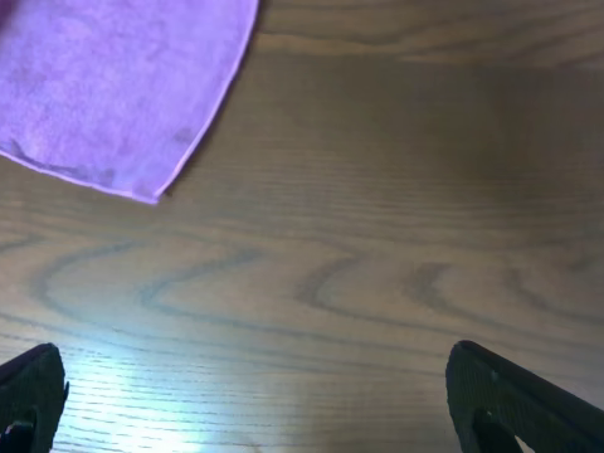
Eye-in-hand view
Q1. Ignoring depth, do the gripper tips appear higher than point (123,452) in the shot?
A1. Yes

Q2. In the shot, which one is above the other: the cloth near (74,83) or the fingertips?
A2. The cloth near (74,83)

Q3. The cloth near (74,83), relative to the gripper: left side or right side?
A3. Left

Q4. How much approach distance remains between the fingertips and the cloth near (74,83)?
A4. Roughly 321 mm

